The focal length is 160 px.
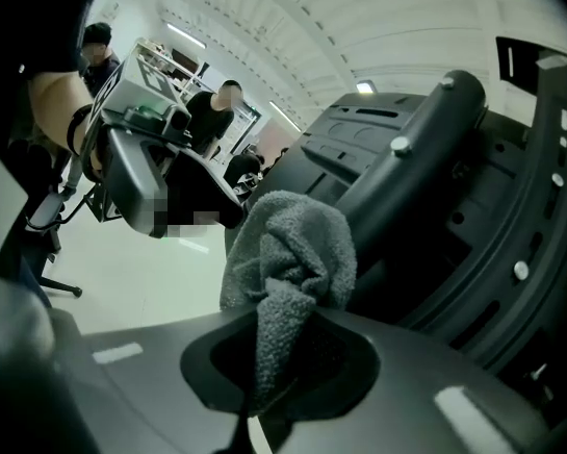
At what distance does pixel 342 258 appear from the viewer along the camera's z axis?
100 mm

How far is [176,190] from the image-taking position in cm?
14.0

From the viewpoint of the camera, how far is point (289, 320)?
7.6 cm

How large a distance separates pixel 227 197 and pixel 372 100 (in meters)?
0.502

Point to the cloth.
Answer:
(290,248)

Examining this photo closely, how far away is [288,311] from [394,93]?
0.578 meters

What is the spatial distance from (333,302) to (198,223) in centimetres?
14.5

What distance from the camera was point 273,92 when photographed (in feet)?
11.370

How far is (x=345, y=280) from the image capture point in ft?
0.316

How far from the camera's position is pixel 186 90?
2749mm

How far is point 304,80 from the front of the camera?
227.1 centimetres

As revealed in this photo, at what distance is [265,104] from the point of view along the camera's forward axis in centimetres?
367.8

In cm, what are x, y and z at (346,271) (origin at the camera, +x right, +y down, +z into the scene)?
(4.2, 3.0, 9.8)

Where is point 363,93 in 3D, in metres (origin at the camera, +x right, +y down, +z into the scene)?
(0.278, -0.465, 0.407)

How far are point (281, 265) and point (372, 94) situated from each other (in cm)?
59.8
